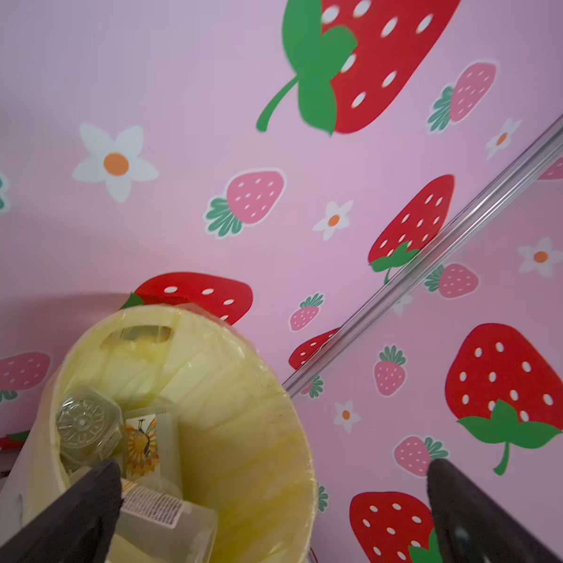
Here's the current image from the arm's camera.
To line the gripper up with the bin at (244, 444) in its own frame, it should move 3.9 centimetres to the left and 26.1 centimetres down.
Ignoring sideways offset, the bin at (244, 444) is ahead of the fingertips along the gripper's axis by 22.8 centimetres.
